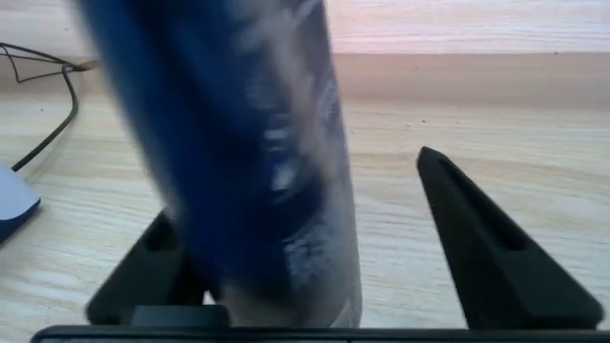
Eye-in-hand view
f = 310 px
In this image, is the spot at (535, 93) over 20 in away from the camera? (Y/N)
N
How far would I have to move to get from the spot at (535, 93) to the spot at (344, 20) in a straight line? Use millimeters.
220 mm
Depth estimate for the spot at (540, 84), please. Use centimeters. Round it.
30 cm
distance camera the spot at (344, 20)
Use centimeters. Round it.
38 cm
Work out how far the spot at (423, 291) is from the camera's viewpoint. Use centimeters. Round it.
16 cm
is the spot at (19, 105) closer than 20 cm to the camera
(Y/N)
N
